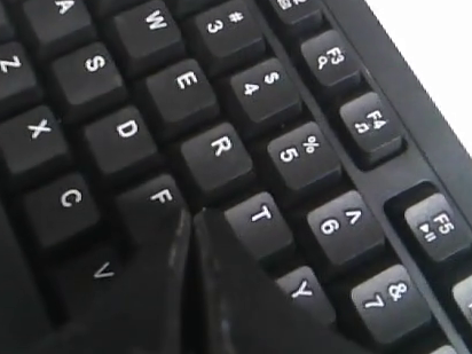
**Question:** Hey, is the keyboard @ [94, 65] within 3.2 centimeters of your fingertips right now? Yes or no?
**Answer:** No

